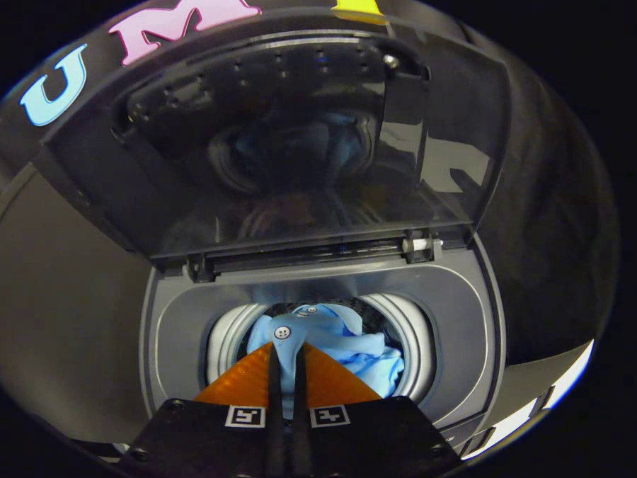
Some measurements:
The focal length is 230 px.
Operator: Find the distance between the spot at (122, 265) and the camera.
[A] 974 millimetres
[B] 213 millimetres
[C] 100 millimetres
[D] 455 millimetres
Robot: B
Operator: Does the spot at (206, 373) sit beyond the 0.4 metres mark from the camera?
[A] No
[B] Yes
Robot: A
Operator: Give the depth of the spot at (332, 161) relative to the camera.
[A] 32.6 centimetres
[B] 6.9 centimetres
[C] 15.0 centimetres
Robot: C
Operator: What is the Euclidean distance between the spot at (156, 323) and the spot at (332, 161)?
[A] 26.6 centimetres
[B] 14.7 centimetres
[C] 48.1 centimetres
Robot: A
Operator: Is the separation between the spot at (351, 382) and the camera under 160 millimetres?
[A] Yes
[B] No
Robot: A
